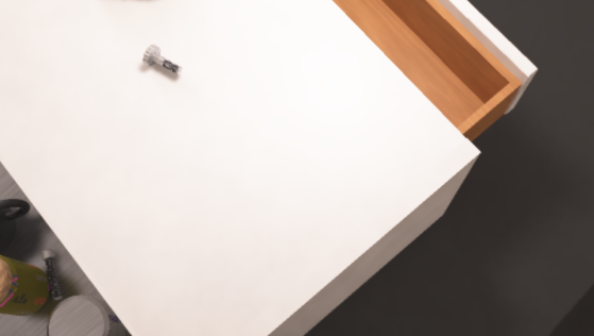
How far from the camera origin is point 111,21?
640mm

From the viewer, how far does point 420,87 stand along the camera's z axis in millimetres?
720

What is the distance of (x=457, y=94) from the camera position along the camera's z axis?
71.4 centimetres

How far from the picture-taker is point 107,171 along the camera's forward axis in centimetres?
59.9

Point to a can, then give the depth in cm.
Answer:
(88, 331), 69.2 cm

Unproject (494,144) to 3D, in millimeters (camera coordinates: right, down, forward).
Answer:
(245, -29, 839)

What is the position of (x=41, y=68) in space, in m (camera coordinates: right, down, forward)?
(-0.233, -0.091, 0.632)

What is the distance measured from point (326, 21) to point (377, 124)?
4.28 inches

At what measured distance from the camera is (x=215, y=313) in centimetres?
55.7

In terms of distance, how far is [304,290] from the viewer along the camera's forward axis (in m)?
0.556

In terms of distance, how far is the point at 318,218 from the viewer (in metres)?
0.572

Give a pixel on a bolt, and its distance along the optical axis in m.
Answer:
(51, 272), 0.826 m

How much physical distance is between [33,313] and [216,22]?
43.5 cm

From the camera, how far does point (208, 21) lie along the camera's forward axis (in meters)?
0.632
